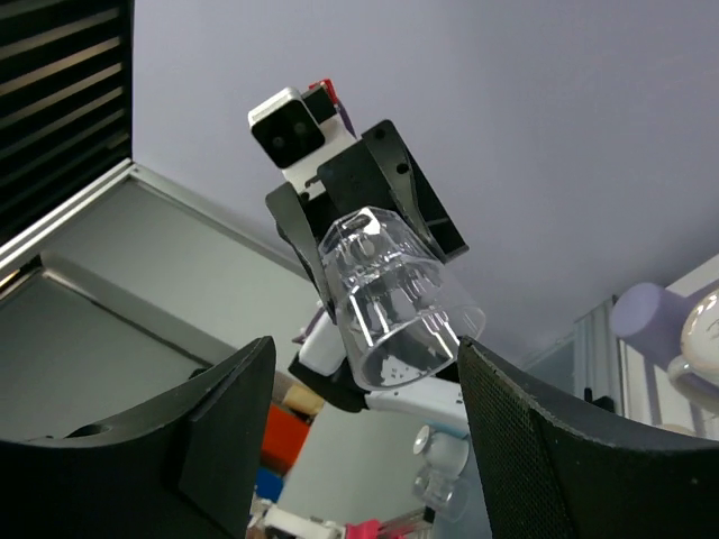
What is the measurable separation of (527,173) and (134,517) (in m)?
0.67

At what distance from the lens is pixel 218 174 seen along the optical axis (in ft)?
2.74

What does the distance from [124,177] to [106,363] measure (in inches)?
74.41

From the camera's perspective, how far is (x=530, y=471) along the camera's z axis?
83 mm

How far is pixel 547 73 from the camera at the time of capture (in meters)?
0.55

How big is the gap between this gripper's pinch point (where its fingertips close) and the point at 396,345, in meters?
0.03

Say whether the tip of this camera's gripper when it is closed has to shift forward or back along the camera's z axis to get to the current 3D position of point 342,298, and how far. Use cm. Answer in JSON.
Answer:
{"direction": "forward", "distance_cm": 4.1}

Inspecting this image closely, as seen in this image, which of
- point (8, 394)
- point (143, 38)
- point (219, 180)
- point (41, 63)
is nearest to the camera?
point (143, 38)

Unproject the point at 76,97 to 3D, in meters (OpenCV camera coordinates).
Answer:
(-1.430, -0.880, 2.140)

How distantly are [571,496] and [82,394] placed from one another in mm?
2704

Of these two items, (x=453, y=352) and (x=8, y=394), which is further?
(x=8, y=394)

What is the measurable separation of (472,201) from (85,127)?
2.34m

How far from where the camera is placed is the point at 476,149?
643mm

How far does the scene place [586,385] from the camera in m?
0.69

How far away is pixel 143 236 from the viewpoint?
2.56m

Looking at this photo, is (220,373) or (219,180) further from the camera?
(219,180)

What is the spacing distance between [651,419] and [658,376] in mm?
59

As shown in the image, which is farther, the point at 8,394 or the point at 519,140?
the point at 8,394

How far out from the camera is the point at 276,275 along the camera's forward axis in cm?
270.7

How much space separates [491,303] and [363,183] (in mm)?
624

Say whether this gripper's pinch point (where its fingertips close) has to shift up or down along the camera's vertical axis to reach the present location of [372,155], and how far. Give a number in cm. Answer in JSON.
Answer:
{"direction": "up", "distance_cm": 9.4}

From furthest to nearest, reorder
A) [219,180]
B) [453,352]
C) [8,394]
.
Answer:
1. [8,394]
2. [219,180]
3. [453,352]

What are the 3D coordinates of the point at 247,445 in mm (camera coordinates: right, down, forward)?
(-31, 44, 113)

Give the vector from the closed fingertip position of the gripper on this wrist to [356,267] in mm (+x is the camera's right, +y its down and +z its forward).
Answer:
(-4, -22, 43)

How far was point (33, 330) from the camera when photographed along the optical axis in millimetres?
2321

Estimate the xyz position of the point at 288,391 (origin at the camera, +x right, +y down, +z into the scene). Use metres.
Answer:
(-0.440, 0.629, 2.418)

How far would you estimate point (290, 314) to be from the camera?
2586mm
